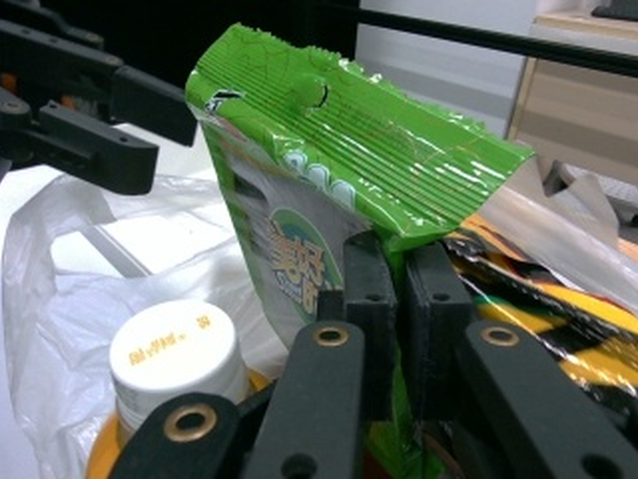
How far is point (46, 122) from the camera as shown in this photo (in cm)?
15.9

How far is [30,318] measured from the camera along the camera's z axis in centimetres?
33.1

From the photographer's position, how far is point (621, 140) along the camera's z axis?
4.096 feet

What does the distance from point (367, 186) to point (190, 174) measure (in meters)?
0.49

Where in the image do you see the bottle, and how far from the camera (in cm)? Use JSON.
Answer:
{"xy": [172, 354], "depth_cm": 10.2}

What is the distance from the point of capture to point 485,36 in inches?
44.56

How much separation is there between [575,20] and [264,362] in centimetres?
139.8

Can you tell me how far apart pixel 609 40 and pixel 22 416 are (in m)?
1.46

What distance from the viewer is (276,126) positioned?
0.385 ft

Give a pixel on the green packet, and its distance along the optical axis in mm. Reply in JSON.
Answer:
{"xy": [327, 150], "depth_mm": 107}

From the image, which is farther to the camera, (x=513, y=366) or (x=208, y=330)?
(x=208, y=330)

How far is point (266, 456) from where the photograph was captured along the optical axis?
46 millimetres

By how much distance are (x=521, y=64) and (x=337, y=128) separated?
58.78 inches

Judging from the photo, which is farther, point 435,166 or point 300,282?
point 300,282

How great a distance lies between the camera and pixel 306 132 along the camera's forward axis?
4.45 inches

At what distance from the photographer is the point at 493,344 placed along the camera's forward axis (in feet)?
0.21

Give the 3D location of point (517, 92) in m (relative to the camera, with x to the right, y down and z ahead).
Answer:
(0.662, -0.489, 1.393)

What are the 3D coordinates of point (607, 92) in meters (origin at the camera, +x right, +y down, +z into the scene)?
(0.858, -0.437, 1.222)

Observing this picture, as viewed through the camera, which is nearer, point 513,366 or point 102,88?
point 513,366
